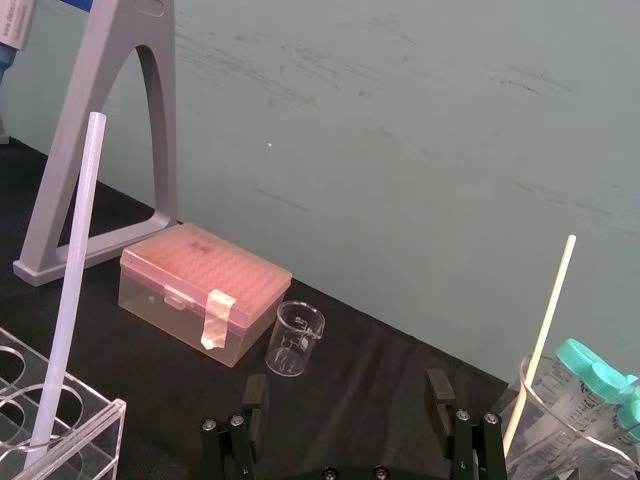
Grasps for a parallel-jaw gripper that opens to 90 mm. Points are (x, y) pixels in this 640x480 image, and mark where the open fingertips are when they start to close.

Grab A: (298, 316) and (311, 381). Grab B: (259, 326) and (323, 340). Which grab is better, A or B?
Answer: A

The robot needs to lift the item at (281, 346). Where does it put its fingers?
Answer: [[268, 373], [325, 332]]

